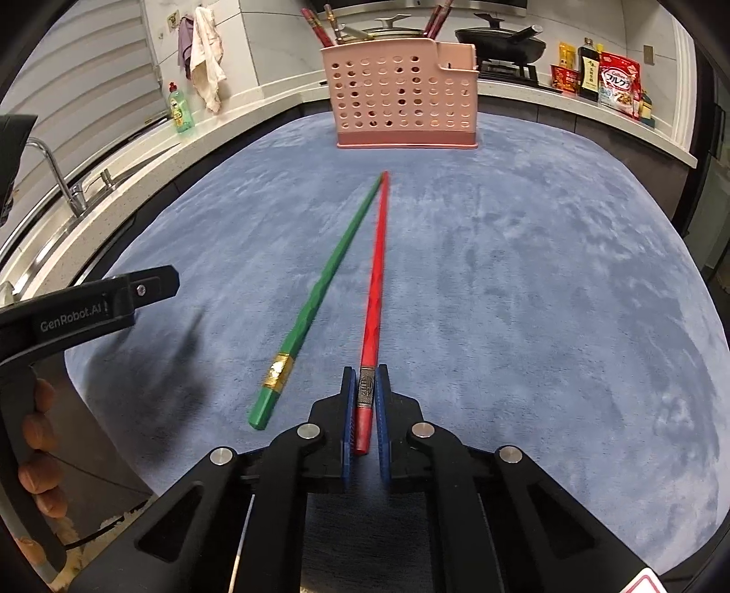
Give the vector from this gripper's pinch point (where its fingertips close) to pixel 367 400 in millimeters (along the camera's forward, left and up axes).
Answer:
(-10, 1, -4)

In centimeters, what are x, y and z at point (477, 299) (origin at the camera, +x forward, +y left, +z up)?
(15.0, -6.2, 0.4)

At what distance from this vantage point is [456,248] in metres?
0.177

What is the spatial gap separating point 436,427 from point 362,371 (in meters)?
0.055

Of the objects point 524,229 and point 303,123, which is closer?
point 524,229

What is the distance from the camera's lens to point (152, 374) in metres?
0.142

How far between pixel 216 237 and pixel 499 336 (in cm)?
24.0

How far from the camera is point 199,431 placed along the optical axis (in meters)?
0.117

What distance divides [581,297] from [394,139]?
0.282 m

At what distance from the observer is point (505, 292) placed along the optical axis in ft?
0.493

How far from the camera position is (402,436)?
79 mm

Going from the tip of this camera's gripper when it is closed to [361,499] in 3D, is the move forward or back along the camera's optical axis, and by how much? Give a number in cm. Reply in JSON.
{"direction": "back", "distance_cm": 3.6}

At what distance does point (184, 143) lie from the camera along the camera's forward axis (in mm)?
412

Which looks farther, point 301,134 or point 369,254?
point 301,134

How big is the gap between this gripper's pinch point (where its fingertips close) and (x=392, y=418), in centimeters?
4.3

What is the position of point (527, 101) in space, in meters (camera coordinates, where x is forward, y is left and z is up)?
(0.505, -0.421, 0.538)

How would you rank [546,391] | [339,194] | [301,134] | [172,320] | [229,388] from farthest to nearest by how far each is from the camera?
[301,134]
[339,194]
[172,320]
[229,388]
[546,391]

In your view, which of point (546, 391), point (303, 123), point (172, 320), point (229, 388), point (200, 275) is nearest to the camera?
point (546, 391)

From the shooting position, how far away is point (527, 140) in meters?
0.324

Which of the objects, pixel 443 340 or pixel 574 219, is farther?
pixel 574 219

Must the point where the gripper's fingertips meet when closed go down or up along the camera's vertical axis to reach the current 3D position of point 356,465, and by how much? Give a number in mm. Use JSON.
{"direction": "down", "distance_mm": 28}

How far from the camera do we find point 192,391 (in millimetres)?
132

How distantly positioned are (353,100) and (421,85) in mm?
85

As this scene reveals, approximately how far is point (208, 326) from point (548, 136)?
54.9 cm

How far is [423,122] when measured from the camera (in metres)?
0.284

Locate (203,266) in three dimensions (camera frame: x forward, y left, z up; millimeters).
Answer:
(203, 134, 33)

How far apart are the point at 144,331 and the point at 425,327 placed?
0.662 feet
